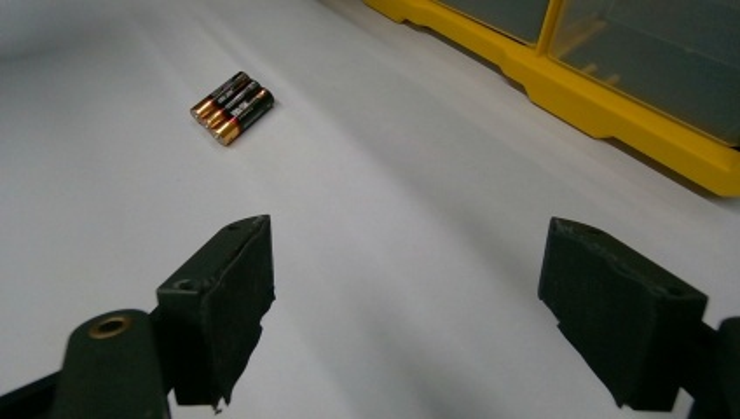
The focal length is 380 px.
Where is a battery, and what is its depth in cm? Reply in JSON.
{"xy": [248, 110], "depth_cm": 25.8}
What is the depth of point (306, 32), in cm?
33.1
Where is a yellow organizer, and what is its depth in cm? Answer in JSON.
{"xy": [627, 63], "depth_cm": 20.7}
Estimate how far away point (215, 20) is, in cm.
36.0
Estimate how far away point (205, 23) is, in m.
0.36
